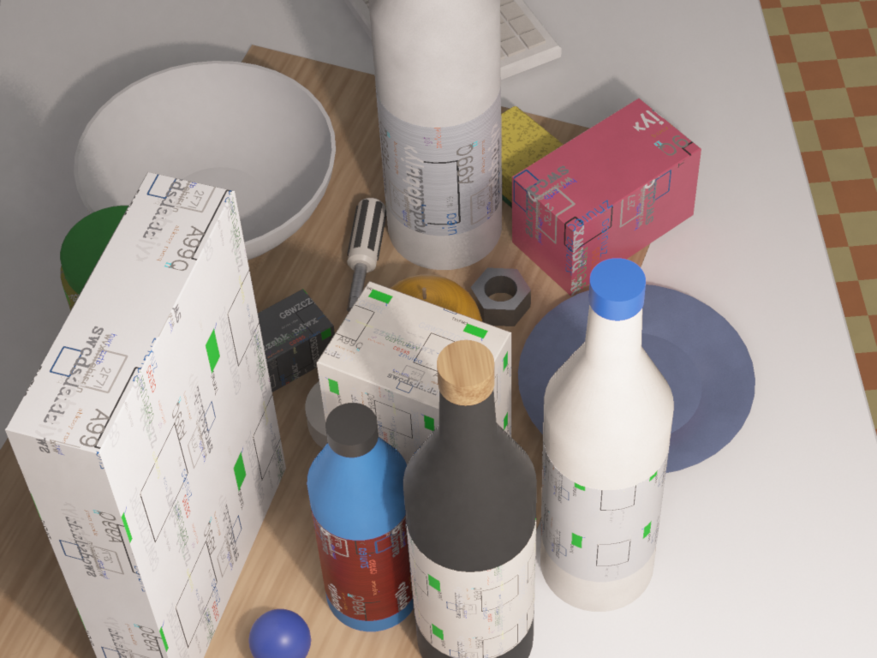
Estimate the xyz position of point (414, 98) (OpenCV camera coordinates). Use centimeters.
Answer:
(-1.7, -15.6, 121.0)

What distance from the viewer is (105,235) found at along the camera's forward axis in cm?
122.8

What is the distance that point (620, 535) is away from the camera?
1100 millimetres

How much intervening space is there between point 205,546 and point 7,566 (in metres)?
0.177

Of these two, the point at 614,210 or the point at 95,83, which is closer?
the point at 614,210

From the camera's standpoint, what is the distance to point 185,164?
4.655ft

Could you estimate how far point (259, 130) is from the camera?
1.419 metres

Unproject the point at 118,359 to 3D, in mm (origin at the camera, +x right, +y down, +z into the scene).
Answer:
(-169, 16, 946)

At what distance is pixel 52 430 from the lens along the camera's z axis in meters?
0.920

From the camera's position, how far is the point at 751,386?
1.258 metres

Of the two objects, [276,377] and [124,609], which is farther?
[276,377]

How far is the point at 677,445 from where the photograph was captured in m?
1.236

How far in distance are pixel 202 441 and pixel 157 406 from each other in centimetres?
9.1

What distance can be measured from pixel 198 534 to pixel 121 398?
0.186 metres

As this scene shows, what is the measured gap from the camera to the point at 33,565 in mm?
1208

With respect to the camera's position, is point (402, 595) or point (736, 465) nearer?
point (402, 595)

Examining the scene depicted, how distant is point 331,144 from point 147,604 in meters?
0.439
